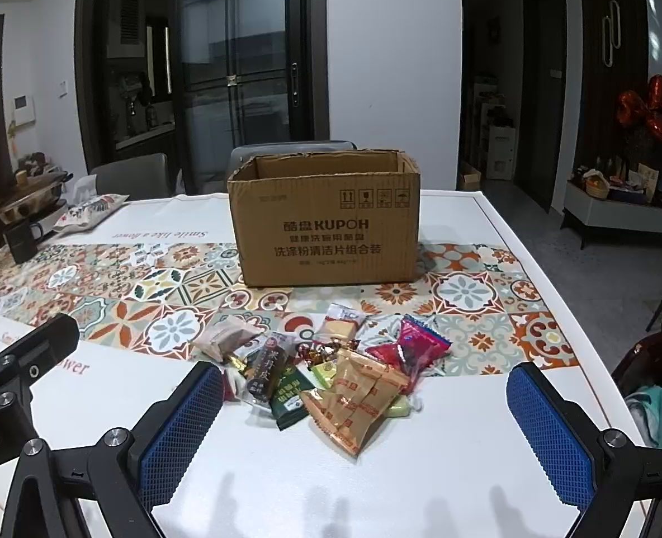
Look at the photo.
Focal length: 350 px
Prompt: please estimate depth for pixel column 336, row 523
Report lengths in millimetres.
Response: approximately 200 millimetres

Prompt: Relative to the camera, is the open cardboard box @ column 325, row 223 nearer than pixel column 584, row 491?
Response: nope

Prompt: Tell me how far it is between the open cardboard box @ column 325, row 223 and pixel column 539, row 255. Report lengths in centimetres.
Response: approximately 201.7 centimetres

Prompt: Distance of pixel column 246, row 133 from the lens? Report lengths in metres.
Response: approximately 1.662 metres

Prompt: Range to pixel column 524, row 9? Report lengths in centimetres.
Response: approximately 226.8 centimetres

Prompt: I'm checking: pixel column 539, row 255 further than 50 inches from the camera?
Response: yep

